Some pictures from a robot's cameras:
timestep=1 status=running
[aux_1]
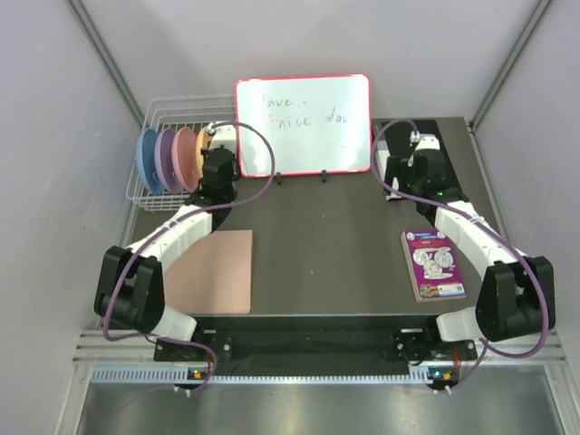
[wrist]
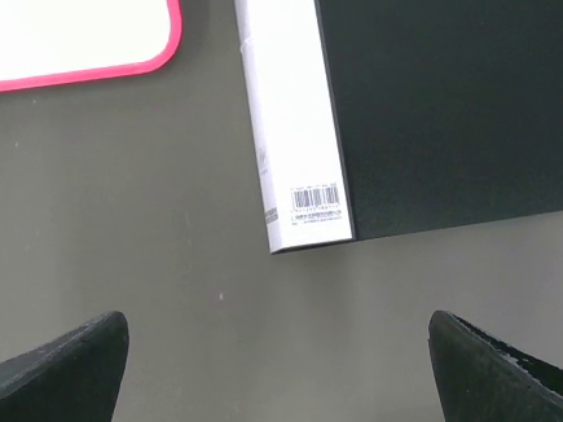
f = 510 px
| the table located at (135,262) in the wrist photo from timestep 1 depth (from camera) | 0.286 m |
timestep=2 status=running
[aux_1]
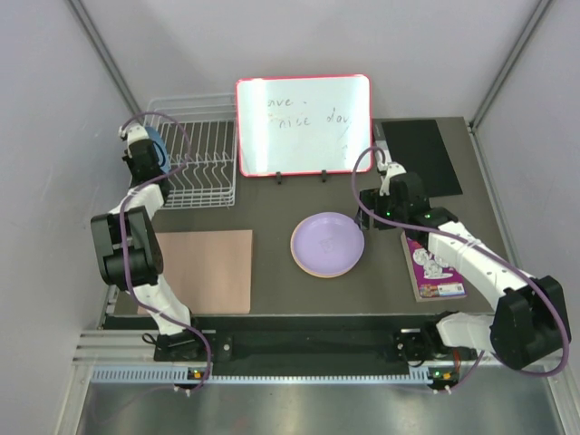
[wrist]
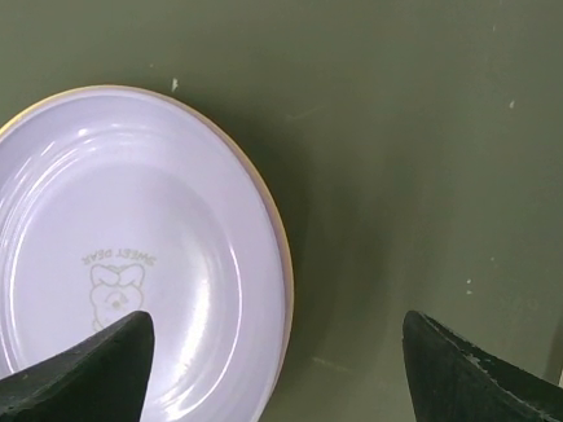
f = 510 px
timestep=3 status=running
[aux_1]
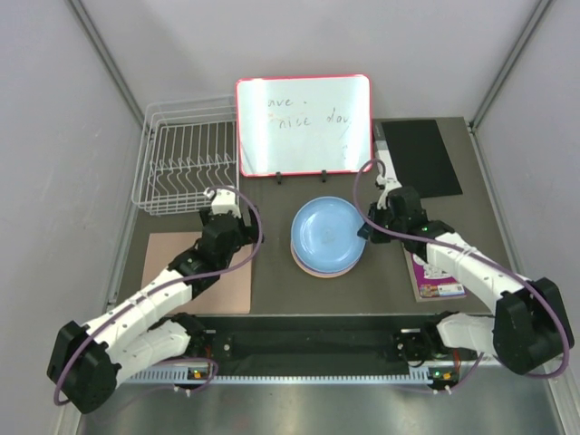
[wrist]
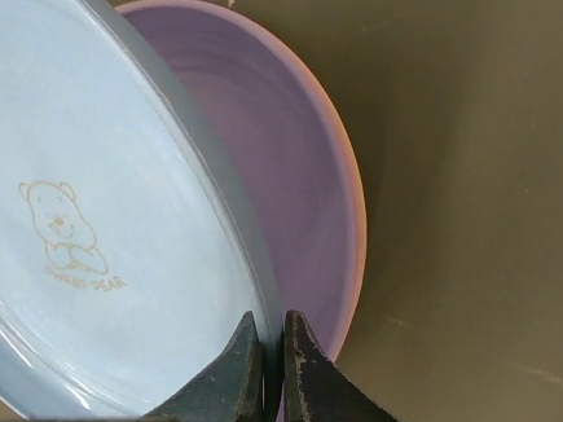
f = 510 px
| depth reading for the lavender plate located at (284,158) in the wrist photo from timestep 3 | 0.224 m |
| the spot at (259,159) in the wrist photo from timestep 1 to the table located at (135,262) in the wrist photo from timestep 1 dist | 0.091 m |
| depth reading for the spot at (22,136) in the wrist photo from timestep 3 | 0.168 m |
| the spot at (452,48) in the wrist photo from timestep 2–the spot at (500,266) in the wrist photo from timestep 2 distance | 0.103 m |
